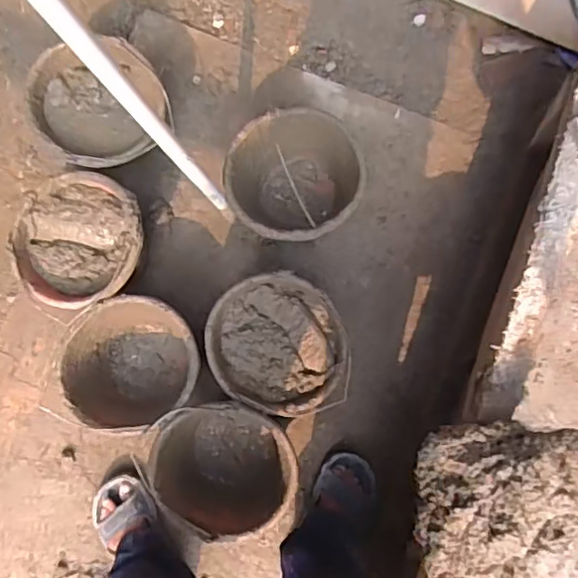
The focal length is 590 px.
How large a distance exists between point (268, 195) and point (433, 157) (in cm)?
34.6

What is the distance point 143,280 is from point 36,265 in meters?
0.207

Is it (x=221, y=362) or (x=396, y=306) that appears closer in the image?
(x=221, y=362)

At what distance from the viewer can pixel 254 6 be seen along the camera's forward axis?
126.5 cm

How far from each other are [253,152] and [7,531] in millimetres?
888

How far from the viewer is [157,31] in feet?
4.099

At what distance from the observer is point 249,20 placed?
126.4 centimetres

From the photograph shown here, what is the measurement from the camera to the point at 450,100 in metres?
1.229

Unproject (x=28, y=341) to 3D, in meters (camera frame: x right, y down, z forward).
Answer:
(-0.531, 0.106, 1.198)

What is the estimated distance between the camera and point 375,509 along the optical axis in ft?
3.647

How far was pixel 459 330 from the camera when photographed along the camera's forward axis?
1151mm

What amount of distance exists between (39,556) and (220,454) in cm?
40.9

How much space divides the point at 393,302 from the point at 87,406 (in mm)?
616

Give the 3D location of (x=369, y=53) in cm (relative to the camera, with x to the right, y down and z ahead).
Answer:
(17.4, -50.6, 126.3)

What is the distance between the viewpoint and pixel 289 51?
4.116 ft

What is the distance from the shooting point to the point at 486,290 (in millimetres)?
1143

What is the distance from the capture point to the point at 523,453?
69.9 cm

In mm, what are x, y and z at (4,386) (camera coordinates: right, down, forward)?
(-577, 199, 1194)

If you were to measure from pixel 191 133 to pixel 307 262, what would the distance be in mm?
370

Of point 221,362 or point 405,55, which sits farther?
point 405,55
